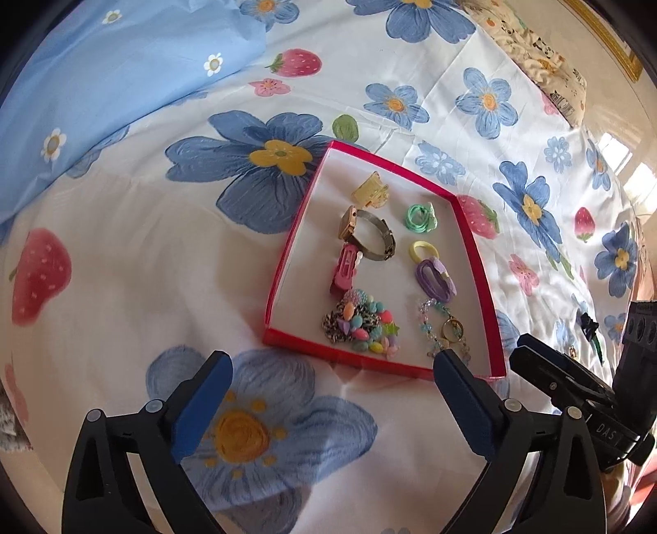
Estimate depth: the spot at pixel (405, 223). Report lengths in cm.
It's about 29.7cm away.

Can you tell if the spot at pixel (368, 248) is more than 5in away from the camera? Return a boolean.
true

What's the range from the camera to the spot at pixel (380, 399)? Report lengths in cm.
Looks like 14.1cm.

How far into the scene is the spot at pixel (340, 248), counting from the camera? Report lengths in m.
0.233m from the camera.

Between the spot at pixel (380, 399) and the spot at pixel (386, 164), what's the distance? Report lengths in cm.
It comes to 31.1cm.

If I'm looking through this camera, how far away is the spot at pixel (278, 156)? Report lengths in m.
That's 0.288m.

